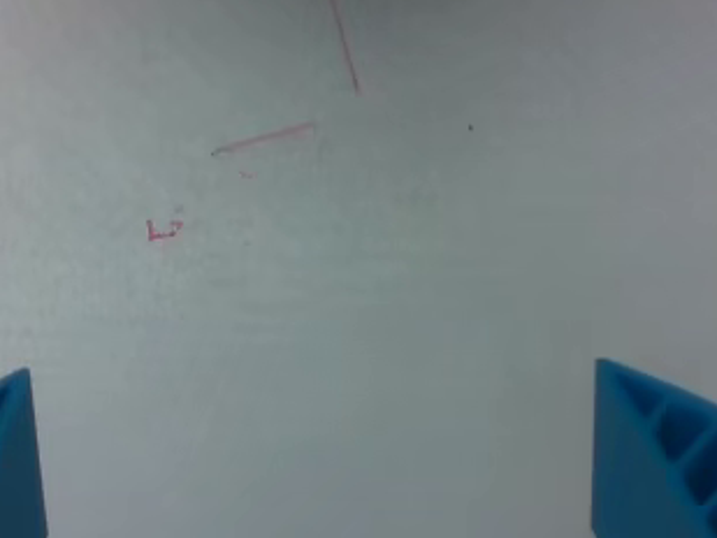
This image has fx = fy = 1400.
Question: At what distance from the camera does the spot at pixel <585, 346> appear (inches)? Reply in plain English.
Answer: The camera is separated from the spot at pixel <585, 346> by 14.2 in.

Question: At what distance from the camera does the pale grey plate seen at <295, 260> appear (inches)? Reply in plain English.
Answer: The camera is separated from the pale grey plate seen at <295, 260> by 13.6 in.

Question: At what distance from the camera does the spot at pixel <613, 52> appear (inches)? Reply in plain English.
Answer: The camera is separated from the spot at pixel <613, 52> by 13.0 in.

